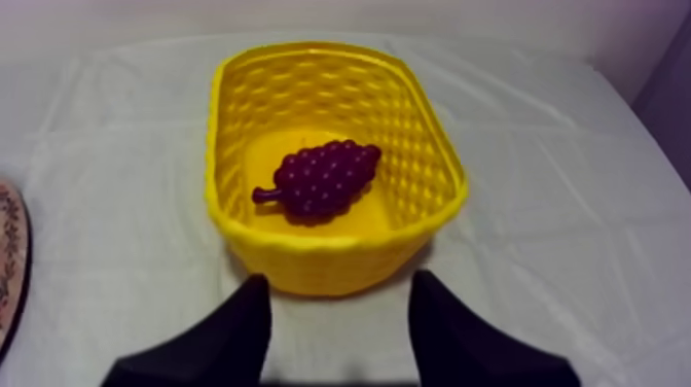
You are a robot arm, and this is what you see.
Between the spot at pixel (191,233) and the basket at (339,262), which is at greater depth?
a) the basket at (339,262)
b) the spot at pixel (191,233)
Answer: b
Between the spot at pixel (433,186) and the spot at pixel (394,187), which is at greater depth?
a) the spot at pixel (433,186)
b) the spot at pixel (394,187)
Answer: b
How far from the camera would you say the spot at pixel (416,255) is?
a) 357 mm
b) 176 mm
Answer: a
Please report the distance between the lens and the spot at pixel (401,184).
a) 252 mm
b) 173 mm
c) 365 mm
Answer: c
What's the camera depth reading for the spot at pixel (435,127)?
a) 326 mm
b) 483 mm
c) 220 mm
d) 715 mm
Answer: a
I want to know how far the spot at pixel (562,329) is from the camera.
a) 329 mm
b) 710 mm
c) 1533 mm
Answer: a
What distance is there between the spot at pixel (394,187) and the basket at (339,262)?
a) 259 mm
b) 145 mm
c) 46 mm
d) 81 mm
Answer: b
